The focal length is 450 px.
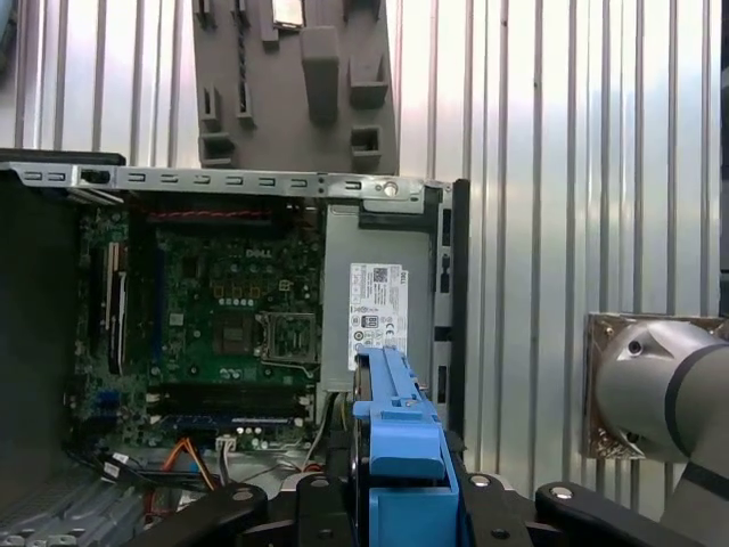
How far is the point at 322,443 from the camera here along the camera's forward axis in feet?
1.515

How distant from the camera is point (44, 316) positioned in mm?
396

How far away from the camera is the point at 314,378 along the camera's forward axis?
1.525ft

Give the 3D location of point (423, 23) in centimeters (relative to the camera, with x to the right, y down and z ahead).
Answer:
(6.9, -28.5, 50.2)

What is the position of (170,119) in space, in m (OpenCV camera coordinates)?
(-0.205, -0.171, 0.482)

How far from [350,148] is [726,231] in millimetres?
442

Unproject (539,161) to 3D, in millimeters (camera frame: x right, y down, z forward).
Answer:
(199, -132, 505)

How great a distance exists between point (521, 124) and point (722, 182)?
0.247 meters

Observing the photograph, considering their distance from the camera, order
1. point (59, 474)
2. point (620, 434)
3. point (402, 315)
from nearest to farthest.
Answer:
point (402, 315) < point (59, 474) < point (620, 434)

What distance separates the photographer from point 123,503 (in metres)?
0.377

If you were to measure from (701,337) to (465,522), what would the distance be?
45.9 cm

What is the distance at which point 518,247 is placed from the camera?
0.501 m

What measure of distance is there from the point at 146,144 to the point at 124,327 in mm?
210

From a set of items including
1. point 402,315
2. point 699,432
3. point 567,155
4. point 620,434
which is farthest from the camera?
point 567,155

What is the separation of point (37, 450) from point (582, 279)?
0.567m

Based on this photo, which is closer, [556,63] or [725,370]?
[725,370]

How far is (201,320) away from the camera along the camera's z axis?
45.9 cm

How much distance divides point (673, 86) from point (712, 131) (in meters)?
0.069

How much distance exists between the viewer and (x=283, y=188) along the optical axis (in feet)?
1.028

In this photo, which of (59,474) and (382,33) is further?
(382,33)

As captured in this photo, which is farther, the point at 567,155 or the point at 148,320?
the point at 567,155

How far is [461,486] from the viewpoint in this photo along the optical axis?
0.113 m

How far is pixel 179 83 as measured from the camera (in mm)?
483
